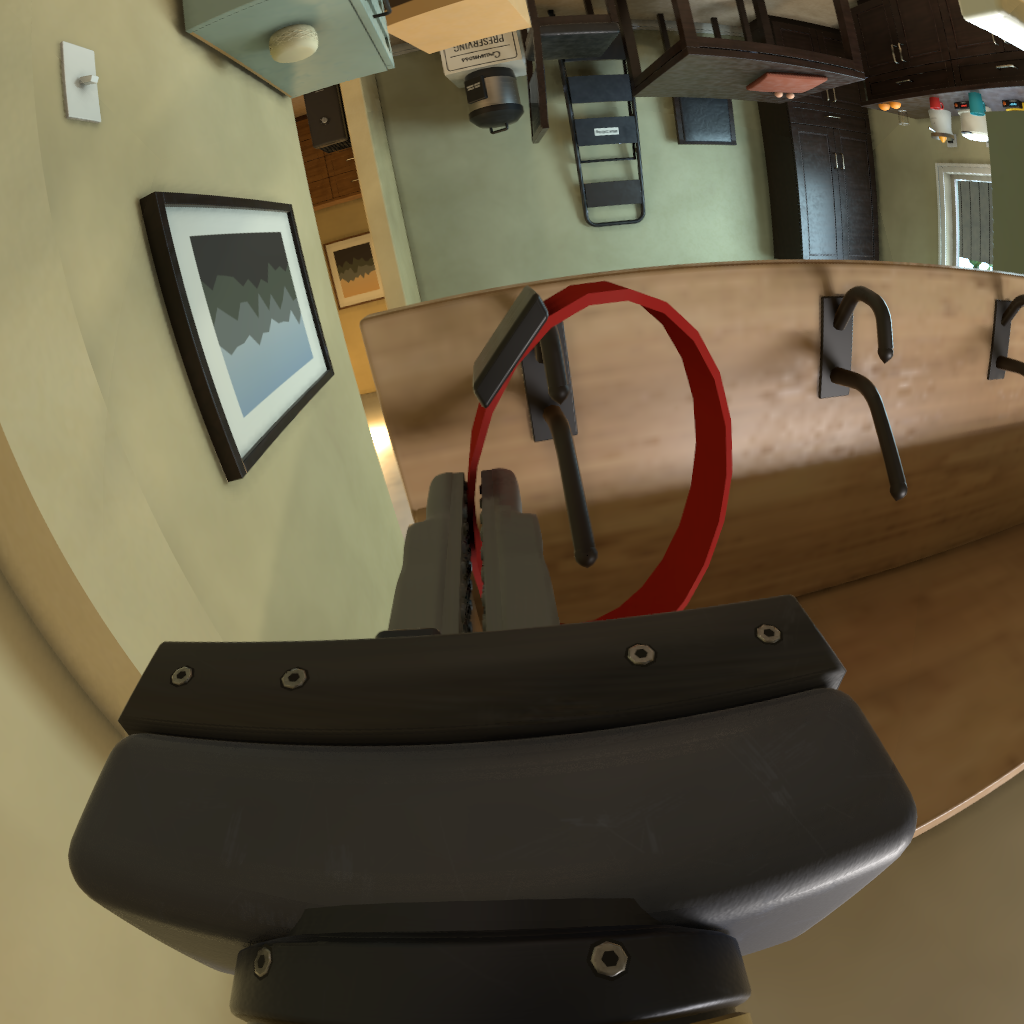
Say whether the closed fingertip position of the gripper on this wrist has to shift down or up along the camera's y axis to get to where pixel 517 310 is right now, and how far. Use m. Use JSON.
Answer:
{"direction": "up", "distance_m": 0.047}

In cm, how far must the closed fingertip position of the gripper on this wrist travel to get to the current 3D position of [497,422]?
9.1

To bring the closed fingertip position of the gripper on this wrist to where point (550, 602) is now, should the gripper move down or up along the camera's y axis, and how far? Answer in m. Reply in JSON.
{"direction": "down", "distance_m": 0.022}

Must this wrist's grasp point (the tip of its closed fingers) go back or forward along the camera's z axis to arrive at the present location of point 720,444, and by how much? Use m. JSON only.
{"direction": "back", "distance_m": 0.020}

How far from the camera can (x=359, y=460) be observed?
4.742 ft

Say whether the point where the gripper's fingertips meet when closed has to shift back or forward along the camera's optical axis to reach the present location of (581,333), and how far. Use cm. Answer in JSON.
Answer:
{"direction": "forward", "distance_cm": 6.3}

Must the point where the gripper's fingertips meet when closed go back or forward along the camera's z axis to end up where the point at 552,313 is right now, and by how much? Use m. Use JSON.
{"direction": "back", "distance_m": 0.044}

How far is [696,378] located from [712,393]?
11 mm

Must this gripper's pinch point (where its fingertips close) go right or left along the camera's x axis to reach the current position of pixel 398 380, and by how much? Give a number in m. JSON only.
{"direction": "left", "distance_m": 0.041}

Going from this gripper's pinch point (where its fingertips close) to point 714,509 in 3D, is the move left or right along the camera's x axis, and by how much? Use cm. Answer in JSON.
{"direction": "right", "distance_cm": 7.5}

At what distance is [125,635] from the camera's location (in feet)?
1.110

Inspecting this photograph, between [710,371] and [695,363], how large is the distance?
0.037ft

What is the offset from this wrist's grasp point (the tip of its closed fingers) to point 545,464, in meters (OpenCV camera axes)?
(0.028, -0.019, 0.095)

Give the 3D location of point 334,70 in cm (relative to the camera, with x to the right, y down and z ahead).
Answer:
(-44.8, -111.3, 92.7)

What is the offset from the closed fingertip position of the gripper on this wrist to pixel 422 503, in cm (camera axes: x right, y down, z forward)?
(-3.5, 0.0, 10.2)

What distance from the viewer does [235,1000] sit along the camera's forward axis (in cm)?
3.1

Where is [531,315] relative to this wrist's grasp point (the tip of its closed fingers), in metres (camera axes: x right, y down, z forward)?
(0.016, -0.042, -0.046)

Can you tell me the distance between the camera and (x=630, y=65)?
83.11 inches

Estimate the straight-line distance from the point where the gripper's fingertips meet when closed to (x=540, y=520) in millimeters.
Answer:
115

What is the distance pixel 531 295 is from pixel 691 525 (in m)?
0.096
